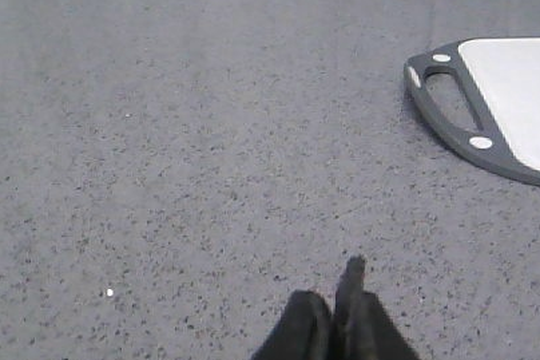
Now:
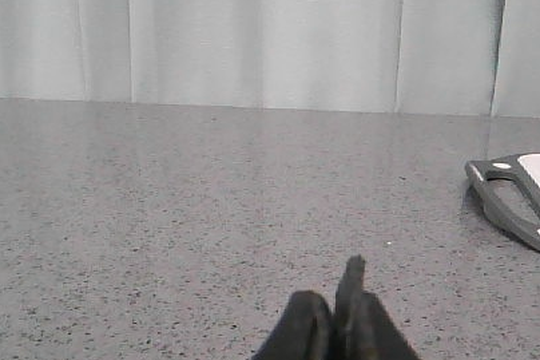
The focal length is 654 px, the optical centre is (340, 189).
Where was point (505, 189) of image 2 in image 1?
[444, 86]
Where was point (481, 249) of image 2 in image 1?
[417, 163]
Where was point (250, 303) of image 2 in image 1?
[196, 243]
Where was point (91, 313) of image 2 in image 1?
[42, 266]
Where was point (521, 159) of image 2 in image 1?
[461, 48]
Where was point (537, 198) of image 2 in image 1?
[473, 97]
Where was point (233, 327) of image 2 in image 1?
[180, 272]
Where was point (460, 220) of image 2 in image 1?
[398, 128]
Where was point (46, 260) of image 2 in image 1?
out of view
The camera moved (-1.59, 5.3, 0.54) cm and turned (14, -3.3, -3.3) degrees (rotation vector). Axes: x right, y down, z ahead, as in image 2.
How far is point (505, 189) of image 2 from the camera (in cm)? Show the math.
In image 1: (444, 86)
Lens distortion: small
Without the rotation = (444, 86) rotated by (-14, 3.3, 3.3) degrees = (483, 254)
Disparity in y = 254 - 189 = 65 px
Pixels from centre = 254 - 189 = 65 px
Depth = (focal length * move down - pixels from centre * move ahead) / disparity = (654 * 5.3 - 65 * 0.54) / 65 = (3466.2 - 35.1) / 65 = 3431.1 / 65 = 52.8 cm
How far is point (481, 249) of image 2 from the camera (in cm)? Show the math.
In image 1: (417, 163)
Lens distortion: small
Without the rotation = (417, 163) rotated by (-14, 3.3, 3.3) degrees = (454, 331)
Disparity in y = 331 - 249 = 82 px
Pixels from centre = 331 - 189 = 142 px
Depth = (focal length * move down - pixels from centre * move ahead) / disparity = (654 * 5.3 - 142 * 0.54) / 82 = (3466.2 - 76.68) / 82 = 3389.52 / 82 = 41.3 cm
